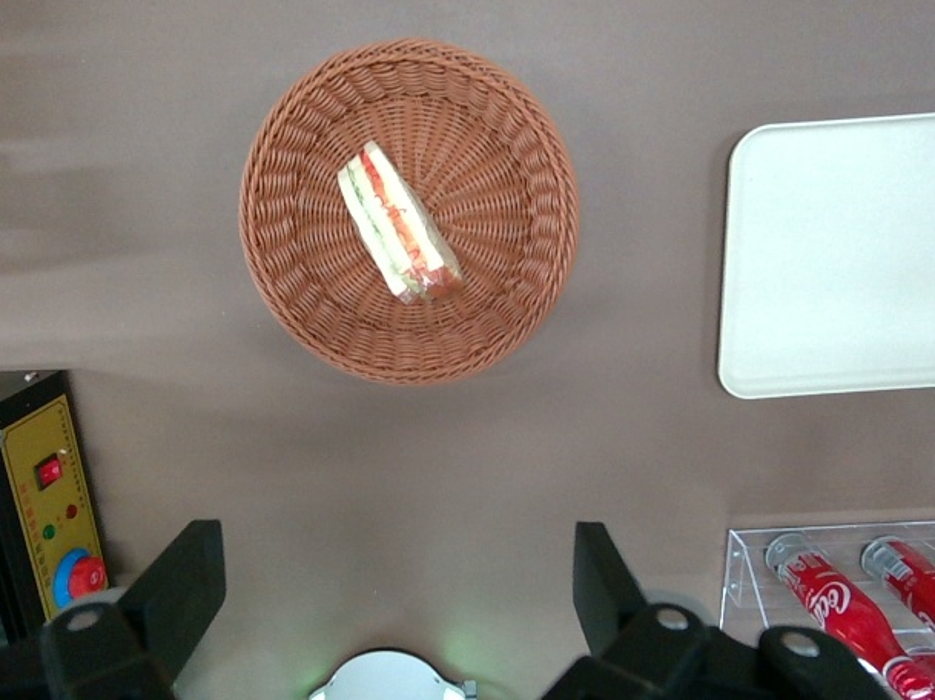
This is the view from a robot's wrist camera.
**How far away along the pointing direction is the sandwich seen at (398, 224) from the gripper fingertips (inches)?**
Estimated 12.8 inches.

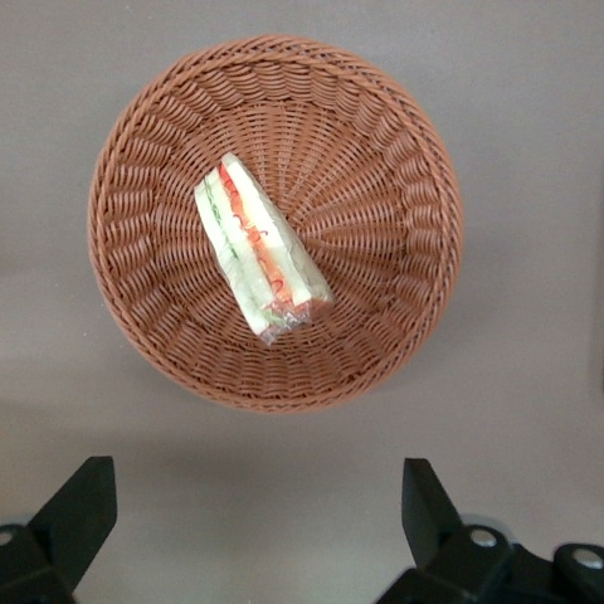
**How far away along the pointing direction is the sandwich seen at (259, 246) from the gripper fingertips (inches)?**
Estimated 7.4 inches.

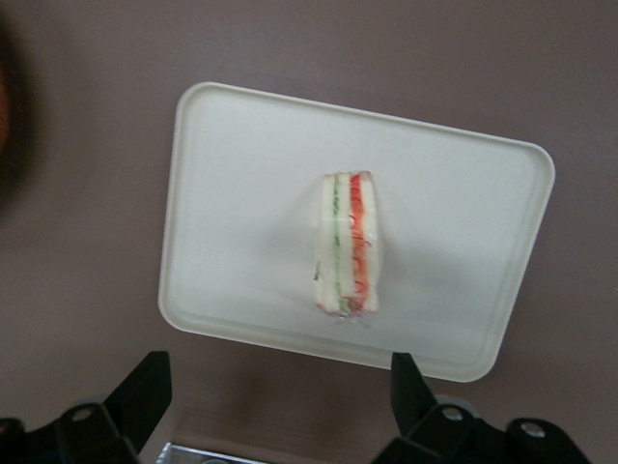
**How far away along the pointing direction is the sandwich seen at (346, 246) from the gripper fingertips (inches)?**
Estimated 7.0 inches.

